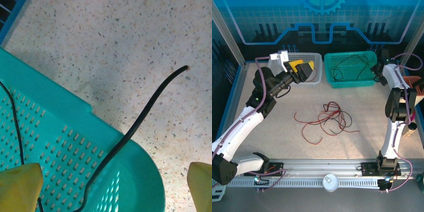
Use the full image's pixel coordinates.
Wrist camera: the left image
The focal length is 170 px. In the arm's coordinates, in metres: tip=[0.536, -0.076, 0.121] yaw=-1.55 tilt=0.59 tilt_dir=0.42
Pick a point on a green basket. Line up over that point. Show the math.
Green basket: at (65, 107)
Where the gripper would land: (137, 145)
Gap right in the image ~ -0.027 m
Gap up in the image ~ 0.035 m
Image right, in the arm's axes = (cos(yaw), sin(yaw)) = (cos(-1.55), sin(-1.55)) = (0.021, -1.000)
Image up, in the arm's axes = (-sin(yaw), cos(yaw)) = (1.000, 0.021)
Move = gap right * image right + gap up * image up = -0.027 * (0.021, -1.000) + 0.035 * (1.000, 0.021) = (0.034, 0.028) m
Goal = tip + move = (0.536, -0.076) + (0.034, 0.028) = (0.570, -0.048) m
Distance to move = sqrt(0.034**2 + 0.028**2) = 0.044 m
Lined up to begin with (within 0.02 m)? 0.044 >= 0.02, so no
